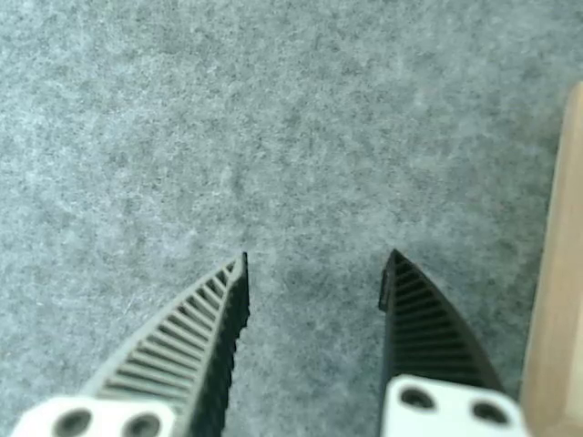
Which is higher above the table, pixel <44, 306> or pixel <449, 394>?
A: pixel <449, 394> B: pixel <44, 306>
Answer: A: pixel <449, 394>
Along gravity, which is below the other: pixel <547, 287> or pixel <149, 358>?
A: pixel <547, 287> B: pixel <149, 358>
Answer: A: pixel <547, 287>
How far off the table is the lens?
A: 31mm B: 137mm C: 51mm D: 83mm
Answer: B: 137mm
